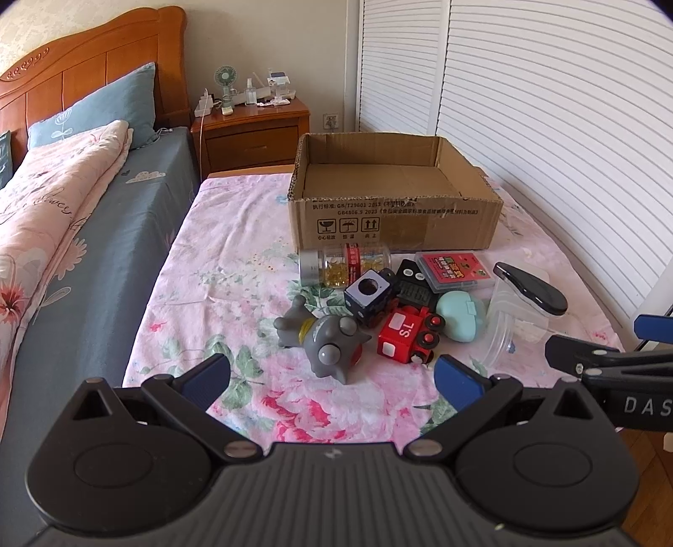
the teal case located at (461, 316) ↔ the empty open cardboard box located at (396, 219) distance: 12.9 cm
the red card case located at (454, 269) observed depth: 33.1 cm
depth at the pill bottle located at (343, 265): 30.6 cm
the pink floral cloth located at (236, 274)–point (253, 144) distance: 98.0 cm
closer: the red toy train located at (408, 335) or the wooden nightstand located at (253, 131): The red toy train
farther one between the empty open cardboard box located at (396, 219) and the teal case located at (461, 316): The empty open cardboard box
extra camera distance the pink floral cloth located at (236, 274) compared to the dark blue cube located at (370, 295): 8.3 cm
camera-nearest of point (525, 382) and point (412, 82): Point (525, 382)
